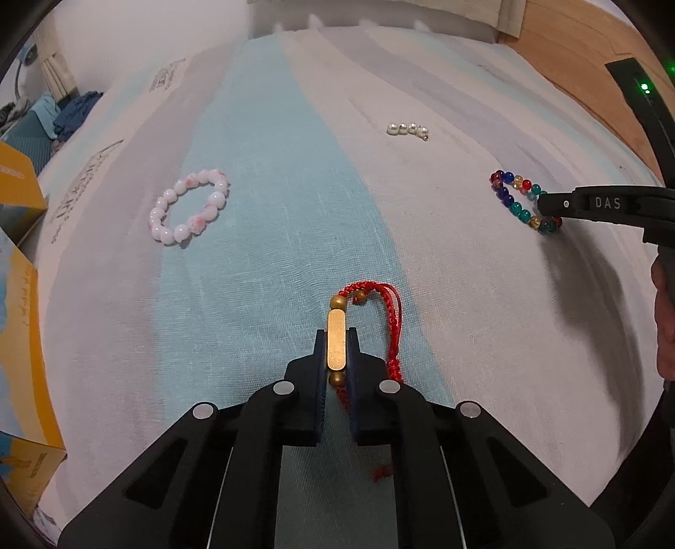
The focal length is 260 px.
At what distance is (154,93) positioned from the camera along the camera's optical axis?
44.7 cm

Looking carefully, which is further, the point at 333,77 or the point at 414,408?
the point at 333,77

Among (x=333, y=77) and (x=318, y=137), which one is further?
(x=333, y=77)

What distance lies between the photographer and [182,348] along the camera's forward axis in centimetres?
11.8

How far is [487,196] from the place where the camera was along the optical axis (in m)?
0.173

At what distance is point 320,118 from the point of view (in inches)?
9.55

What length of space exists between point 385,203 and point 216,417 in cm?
15.3

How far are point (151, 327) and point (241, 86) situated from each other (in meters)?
0.437

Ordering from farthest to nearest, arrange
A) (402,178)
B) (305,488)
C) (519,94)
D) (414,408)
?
(519,94) → (402,178) → (305,488) → (414,408)

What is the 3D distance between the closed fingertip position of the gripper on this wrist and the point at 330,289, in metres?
0.029

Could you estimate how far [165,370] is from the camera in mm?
111

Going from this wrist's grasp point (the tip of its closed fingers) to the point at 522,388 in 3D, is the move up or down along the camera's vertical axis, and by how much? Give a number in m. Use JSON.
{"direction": "down", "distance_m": 0.025}

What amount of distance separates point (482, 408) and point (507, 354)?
0.229 feet

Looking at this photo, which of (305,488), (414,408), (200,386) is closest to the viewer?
(414,408)

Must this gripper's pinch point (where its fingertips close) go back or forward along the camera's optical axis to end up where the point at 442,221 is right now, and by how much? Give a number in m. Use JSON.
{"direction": "forward", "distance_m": 0.027}

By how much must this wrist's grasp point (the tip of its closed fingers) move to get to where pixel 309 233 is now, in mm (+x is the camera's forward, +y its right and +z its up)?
(23, -15, 61)

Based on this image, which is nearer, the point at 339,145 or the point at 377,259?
the point at 377,259

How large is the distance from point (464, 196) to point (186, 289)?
0.200 metres

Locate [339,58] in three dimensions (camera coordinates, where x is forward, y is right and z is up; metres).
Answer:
(0.433, 0.009, 0.493)

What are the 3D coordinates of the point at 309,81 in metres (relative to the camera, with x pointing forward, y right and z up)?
(0.334, -0.042, 0.319)

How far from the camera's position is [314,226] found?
156 mm

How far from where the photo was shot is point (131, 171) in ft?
0.714

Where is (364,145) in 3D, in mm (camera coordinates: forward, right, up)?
(205, 25, 115)

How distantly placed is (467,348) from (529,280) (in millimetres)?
71

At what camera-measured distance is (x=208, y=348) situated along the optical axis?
0.389ft

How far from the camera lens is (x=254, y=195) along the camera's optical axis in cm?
17.3

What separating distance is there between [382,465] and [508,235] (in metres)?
0.164
